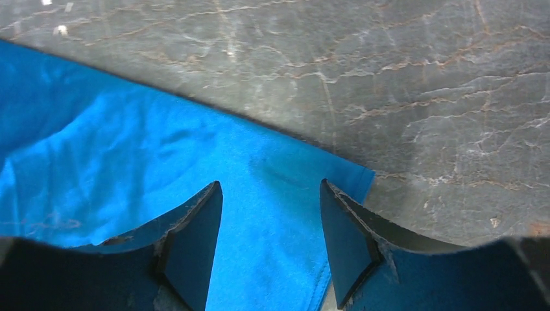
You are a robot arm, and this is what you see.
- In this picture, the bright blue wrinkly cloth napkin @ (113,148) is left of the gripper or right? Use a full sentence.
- To bring the tool in line with the bright blue wrinkly cloth napkin @ (113,148), nudge it left.
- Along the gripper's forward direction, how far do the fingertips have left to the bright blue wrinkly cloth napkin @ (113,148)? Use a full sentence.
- Looking down the gripper's axis, the fingertips are behind the bright blue wrinkly cloth napkin @ (113,148) by 60 mm.
